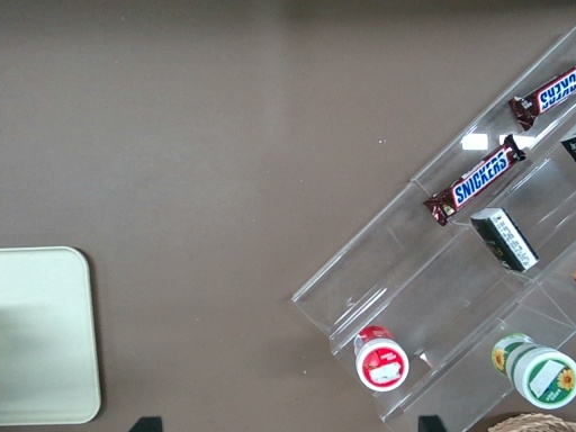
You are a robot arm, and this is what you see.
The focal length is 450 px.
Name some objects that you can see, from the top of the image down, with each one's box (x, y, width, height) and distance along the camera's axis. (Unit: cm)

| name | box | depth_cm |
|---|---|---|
| chocolate candy bar | [424, 135, 101, 90] | 53.5 |
| small black box | [471, 208, 68, 64] | 45.0 |
| white red-labeled bottle | [354, 326, 56, 66] | 42.5 |

